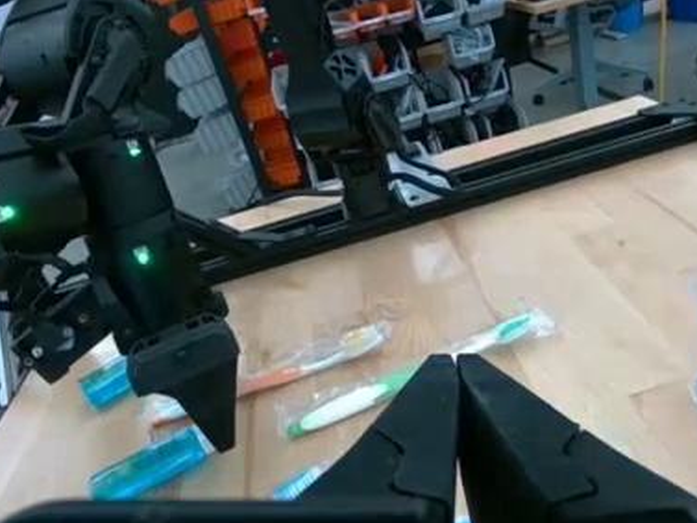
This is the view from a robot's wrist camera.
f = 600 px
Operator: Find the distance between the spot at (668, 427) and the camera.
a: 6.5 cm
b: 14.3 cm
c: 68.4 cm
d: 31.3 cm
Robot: d
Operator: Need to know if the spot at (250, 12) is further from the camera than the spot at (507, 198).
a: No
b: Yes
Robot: b
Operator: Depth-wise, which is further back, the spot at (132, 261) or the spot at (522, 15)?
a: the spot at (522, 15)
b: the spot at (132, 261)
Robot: a
